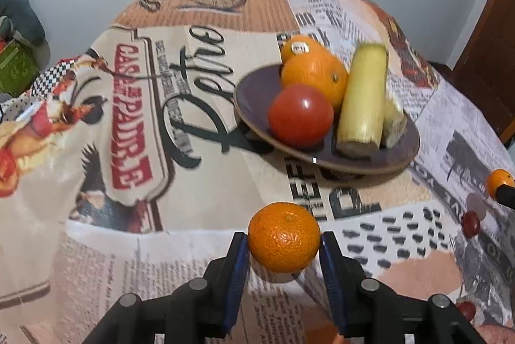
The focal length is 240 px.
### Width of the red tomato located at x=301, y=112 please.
1.8 in

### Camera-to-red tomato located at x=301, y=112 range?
6.4 in

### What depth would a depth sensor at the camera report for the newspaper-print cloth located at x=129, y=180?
6.6 in

